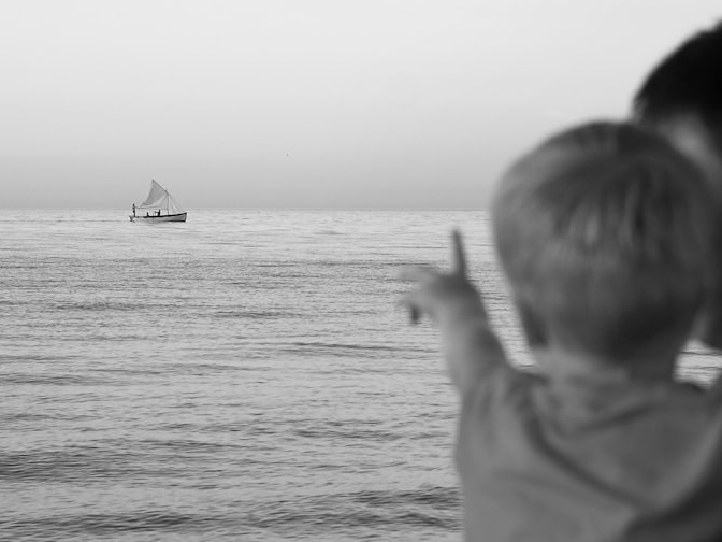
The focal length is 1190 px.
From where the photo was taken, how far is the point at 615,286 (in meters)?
1.21

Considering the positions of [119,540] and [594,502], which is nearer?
[594,502]

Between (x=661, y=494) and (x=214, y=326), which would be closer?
(x=661, y=494)

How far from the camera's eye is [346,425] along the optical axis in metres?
16.4

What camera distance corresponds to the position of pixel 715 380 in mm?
1291

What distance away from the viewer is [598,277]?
47.7 inches

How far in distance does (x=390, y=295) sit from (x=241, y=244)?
33508 millimetres

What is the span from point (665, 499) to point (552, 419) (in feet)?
0.47

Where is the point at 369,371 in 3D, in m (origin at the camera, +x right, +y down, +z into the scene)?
(0.15, 1.83, 21.60)

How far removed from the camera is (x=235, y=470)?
13702mm

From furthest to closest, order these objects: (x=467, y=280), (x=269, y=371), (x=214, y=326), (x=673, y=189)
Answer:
(x=214, y=326) → (x=269, y=371) → (x=467, y=280) → (x=673, y=189)

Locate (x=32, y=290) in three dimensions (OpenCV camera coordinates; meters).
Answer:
(-10.55, 0.64, 38.05)

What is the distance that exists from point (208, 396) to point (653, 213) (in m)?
18.2

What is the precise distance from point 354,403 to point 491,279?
29.1 meters

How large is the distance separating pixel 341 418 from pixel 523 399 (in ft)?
51.5

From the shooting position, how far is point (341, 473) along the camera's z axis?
531 inches

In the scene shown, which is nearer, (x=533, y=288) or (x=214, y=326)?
(x=533, y=288)

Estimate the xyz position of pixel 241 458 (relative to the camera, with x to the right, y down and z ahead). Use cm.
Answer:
(-144, 226, 1430)

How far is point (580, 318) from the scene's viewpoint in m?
1.24

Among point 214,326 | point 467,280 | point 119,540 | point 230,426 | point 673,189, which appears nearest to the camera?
point 673,189

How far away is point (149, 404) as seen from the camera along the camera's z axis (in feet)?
59.5

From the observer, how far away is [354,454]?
47.5 feet

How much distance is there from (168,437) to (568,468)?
1463 cm
